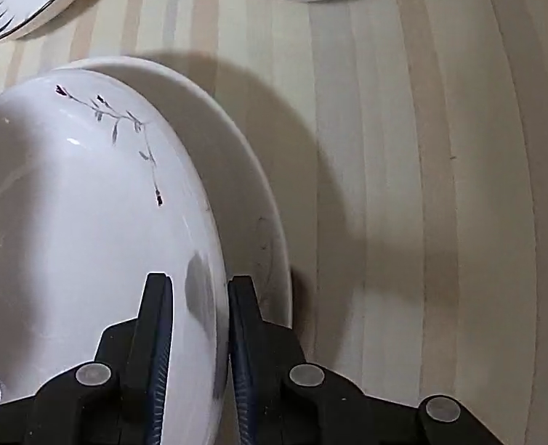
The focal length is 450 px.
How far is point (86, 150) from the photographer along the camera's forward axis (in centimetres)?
16.4

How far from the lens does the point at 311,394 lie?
0.075m

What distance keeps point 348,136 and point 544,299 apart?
9.2cm

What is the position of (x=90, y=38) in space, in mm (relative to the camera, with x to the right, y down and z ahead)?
(-100, -102, 218)

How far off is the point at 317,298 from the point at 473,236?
0.058 metres

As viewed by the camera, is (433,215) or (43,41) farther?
(43,41)

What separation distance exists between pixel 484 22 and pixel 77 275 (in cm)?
18.7

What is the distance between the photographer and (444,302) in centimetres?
14.2

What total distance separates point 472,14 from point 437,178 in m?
0.067

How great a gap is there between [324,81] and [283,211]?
0.053 meters

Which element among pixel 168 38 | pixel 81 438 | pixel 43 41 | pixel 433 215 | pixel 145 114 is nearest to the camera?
pixel 81 438

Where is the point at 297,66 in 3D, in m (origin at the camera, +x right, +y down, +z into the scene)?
(0.011, -0.062, 0.172)

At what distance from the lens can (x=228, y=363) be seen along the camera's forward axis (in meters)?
0.107

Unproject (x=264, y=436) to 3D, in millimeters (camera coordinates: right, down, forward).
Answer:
(0, 36, 70)

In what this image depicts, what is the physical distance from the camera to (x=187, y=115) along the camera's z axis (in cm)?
14.2

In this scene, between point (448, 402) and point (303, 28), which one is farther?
point (303, 28)

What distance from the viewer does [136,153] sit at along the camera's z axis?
149mm

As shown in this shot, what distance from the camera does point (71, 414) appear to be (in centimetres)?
6.4

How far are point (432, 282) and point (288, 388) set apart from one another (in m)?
0.085

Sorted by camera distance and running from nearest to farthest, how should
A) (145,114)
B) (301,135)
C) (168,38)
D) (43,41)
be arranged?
(145,114), (301,135), (168,38), (43,41)

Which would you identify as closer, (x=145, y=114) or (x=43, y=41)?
(x=145, y=114)

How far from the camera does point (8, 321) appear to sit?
0.174 metres

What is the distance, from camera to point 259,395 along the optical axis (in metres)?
0.076
